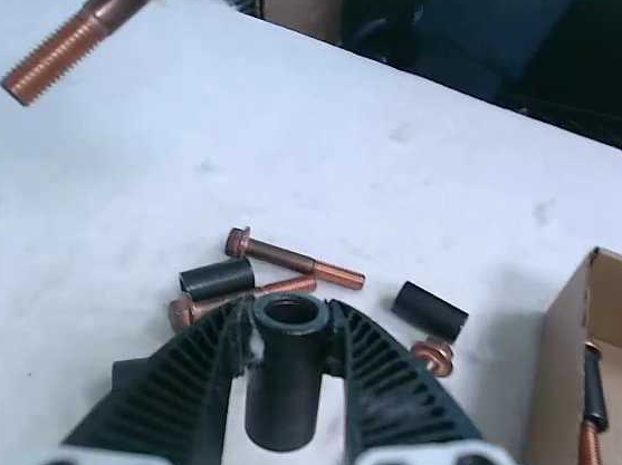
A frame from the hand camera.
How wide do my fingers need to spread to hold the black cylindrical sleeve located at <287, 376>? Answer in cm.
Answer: 2
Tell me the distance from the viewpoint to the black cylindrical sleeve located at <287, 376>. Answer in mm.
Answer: 122
